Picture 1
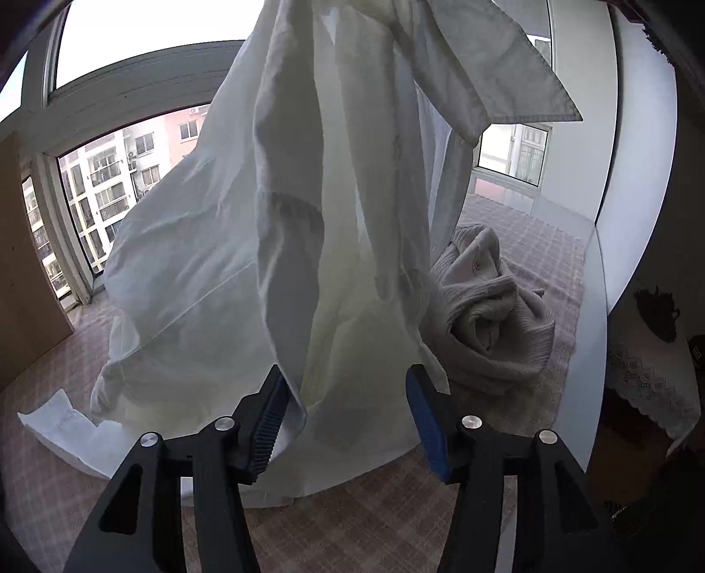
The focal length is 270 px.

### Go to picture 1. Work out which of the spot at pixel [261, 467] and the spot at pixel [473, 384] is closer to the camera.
The spot at pixel [261, 467].

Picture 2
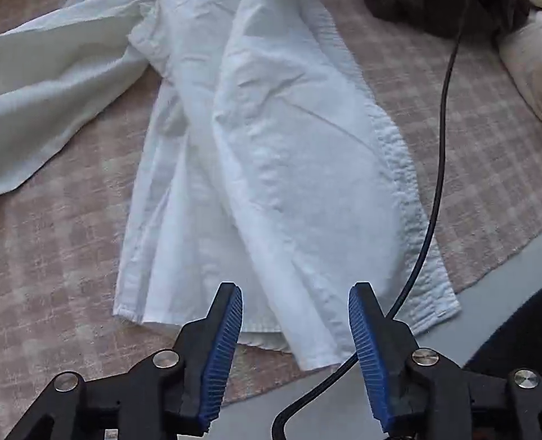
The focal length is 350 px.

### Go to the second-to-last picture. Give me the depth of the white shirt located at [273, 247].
7.7 cm.

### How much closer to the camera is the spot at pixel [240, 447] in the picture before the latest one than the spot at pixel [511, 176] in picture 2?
23.4 cm.

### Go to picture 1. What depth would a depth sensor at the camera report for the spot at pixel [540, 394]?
21.8 cm.

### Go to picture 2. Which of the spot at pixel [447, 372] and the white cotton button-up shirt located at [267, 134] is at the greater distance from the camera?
The white cotton button-up shirt located at [267, 134].

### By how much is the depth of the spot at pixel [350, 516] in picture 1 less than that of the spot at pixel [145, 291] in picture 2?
5.4 cm.

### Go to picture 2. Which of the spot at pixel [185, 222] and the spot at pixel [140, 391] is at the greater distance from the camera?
The spot at pixel [185, 222].

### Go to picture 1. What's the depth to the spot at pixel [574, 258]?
44.8 cm.

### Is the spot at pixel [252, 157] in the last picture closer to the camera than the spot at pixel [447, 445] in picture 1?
No.

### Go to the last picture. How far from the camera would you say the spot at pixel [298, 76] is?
23.1 cm.

